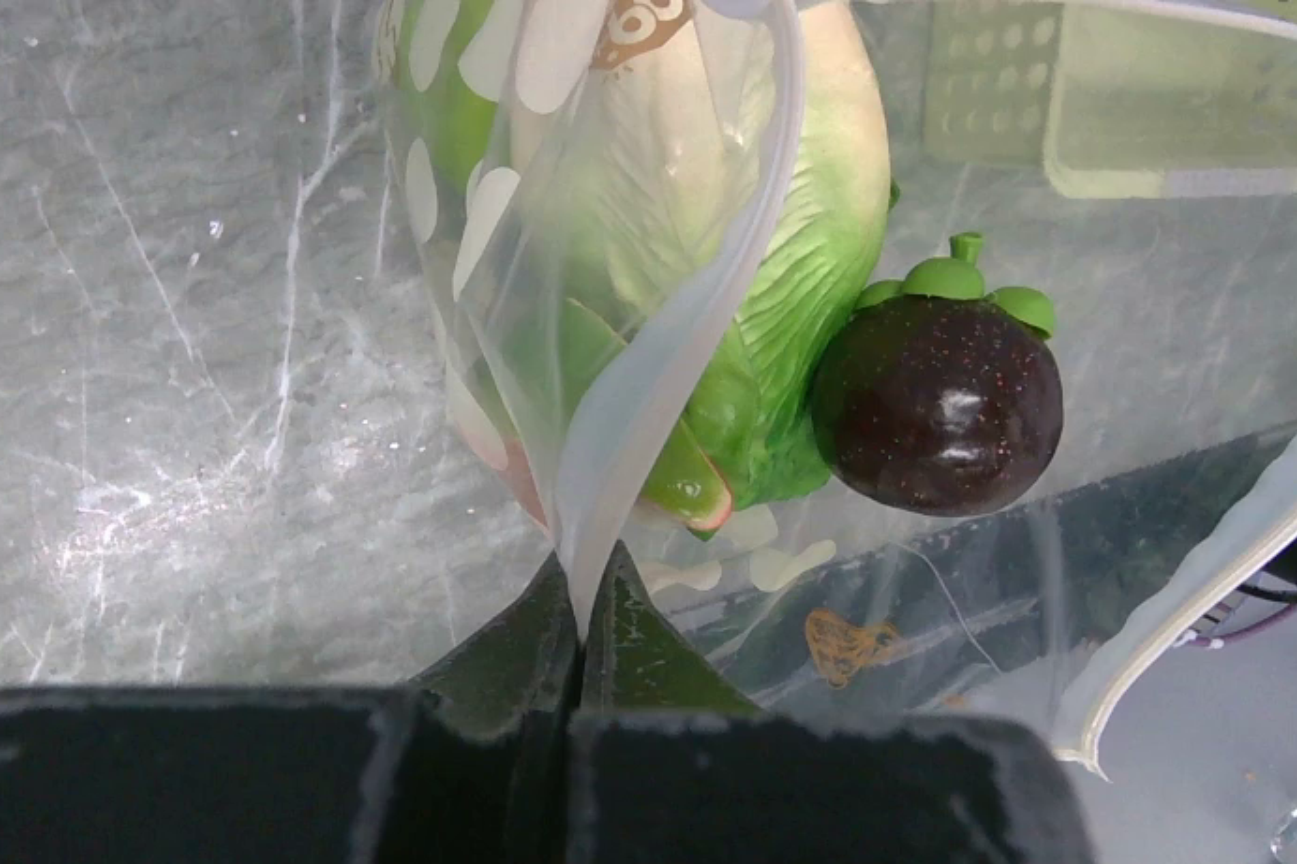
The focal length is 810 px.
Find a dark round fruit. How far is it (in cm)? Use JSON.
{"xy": [934, 388], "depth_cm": 20.0}
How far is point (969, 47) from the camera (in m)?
0.330
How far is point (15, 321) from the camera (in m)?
0.271
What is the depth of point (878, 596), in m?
0.459
